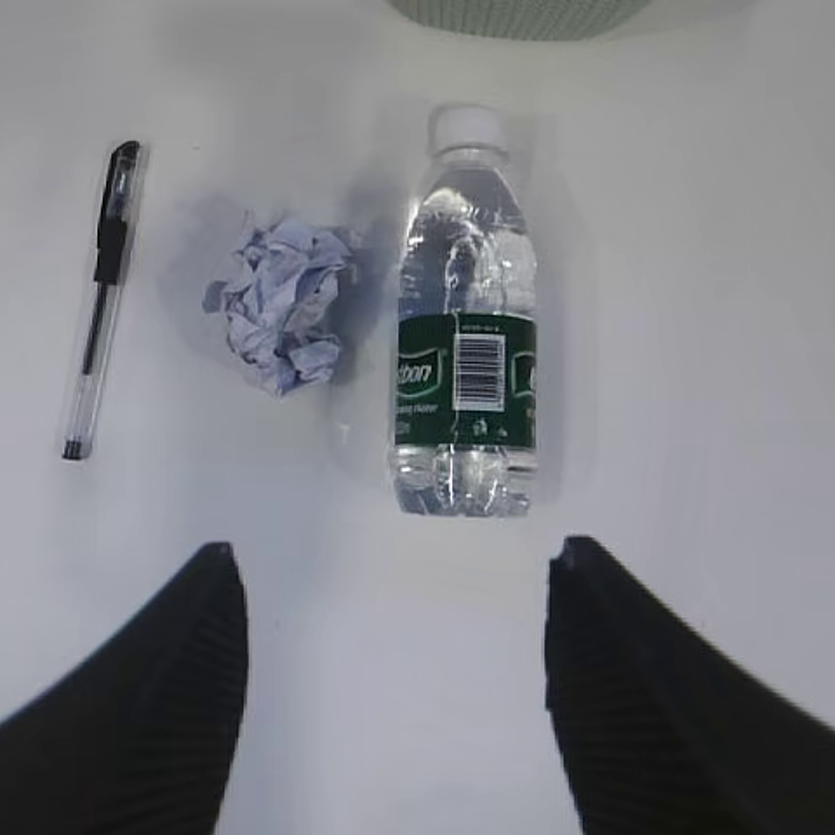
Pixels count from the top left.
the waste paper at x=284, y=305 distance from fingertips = 0.233 meters
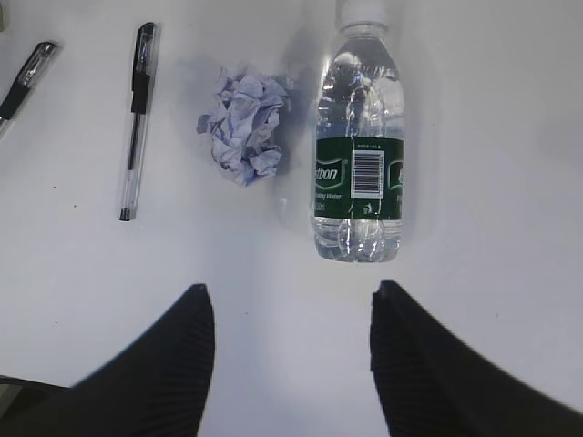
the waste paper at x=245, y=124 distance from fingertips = 0.189 meters
